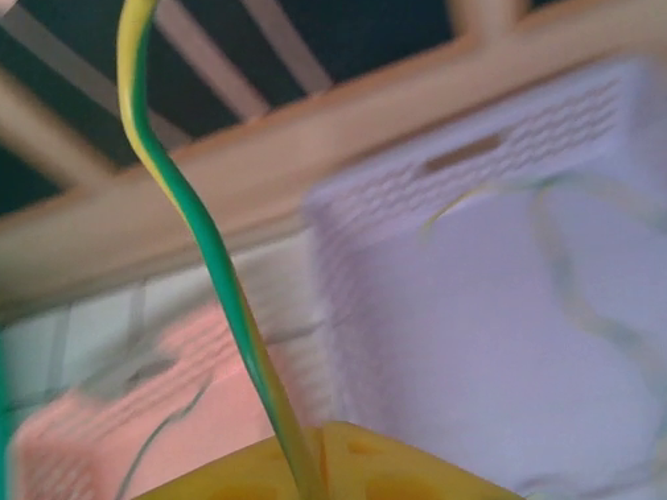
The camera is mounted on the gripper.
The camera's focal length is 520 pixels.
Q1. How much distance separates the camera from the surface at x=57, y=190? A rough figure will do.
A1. Approximately 46 centimeters

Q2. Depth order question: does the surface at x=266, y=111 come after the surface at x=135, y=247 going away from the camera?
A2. No

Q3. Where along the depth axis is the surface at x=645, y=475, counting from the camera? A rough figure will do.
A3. Approximately 31 centimeters

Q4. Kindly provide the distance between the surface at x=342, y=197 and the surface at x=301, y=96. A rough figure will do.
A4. Approximately 8 centimeters

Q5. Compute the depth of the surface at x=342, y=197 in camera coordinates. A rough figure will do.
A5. Approximately 41 centimeters

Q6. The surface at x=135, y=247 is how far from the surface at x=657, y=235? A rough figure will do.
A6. Approximately 47 centimeters

